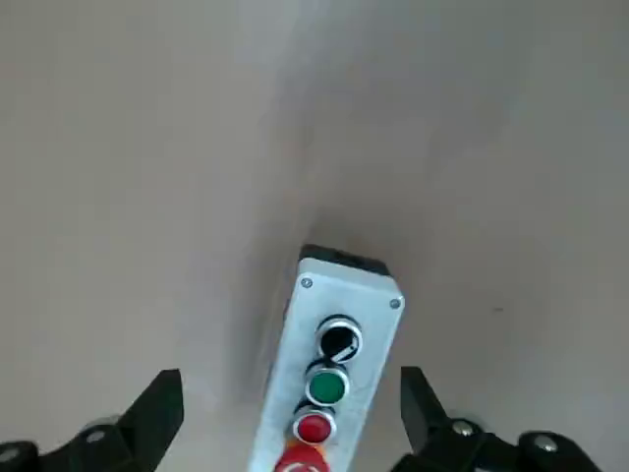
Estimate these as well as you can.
> From the wrist camera, does the control box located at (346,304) show up left or right of the gripper?
[1] right [2] left
[1] right
> how far in front of the tool tip is the control box, along the approach
[1] 3.3 in [2] 5.1 in [3] 7.9 in [4] 2.1 in
[1] 3.3 in
